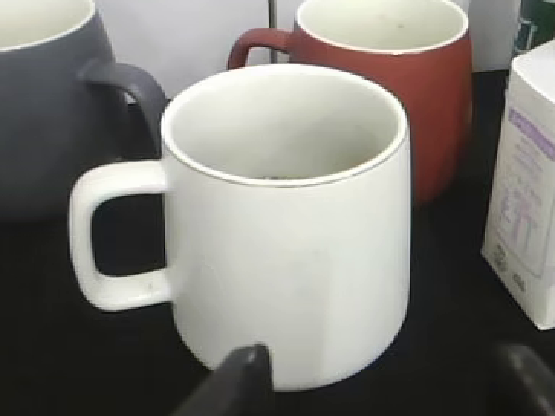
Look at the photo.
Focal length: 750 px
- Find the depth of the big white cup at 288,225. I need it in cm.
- 22.7 cm
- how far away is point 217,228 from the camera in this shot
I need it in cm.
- 23.4 cm
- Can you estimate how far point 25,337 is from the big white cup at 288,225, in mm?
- 118 mm
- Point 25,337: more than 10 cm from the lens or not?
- yes
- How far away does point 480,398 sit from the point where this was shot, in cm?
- 25.2 cm
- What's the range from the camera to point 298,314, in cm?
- 24.4 cm
